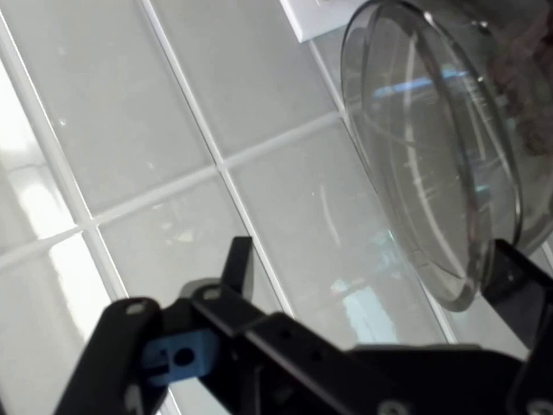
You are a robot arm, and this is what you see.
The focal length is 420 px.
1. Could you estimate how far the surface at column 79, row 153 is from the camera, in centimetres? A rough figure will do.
~31 centimetres.
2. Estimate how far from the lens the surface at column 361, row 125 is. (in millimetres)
~216 millimetres.
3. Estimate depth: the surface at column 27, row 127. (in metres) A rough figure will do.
~0.31 metres.
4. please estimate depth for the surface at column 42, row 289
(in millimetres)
~298 millimetres.
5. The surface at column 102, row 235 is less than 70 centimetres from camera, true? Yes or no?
Yes.
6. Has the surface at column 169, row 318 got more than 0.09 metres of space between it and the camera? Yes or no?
Yes.
